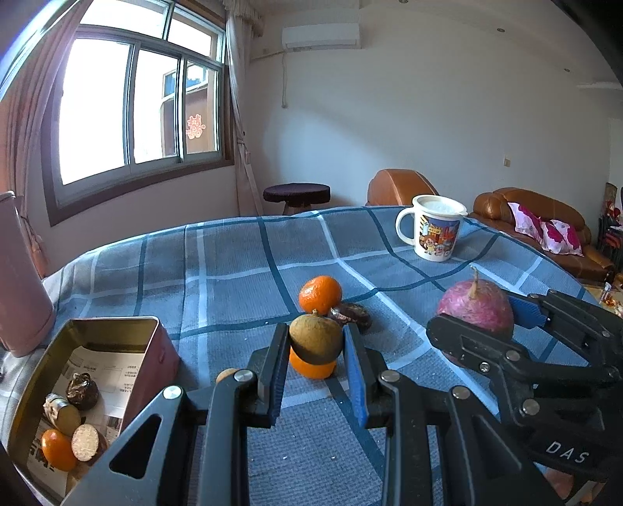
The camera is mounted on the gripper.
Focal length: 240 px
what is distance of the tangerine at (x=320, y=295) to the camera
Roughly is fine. ~25 cm
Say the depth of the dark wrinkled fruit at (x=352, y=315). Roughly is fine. ~22 cm
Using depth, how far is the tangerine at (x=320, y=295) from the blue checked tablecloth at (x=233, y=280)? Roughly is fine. ~14 cm
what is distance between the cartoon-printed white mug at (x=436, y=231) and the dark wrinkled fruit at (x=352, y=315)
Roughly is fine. ~23 cm
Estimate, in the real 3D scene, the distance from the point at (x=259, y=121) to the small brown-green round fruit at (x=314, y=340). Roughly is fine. ~272 cm
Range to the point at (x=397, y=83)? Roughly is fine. ~179 cm
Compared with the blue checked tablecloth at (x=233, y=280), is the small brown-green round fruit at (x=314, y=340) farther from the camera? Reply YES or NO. NO
